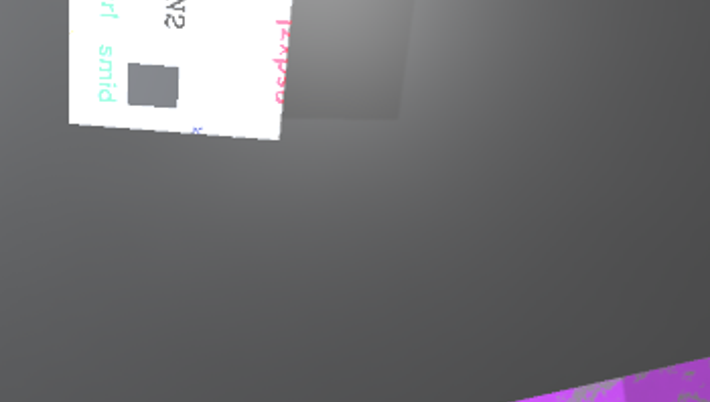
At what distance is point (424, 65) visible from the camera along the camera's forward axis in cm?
46.0

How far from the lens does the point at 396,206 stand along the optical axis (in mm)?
486

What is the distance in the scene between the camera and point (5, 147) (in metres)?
0.457

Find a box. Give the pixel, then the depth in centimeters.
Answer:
[179,11], 40.9 centimeters

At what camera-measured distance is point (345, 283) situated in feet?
1.639
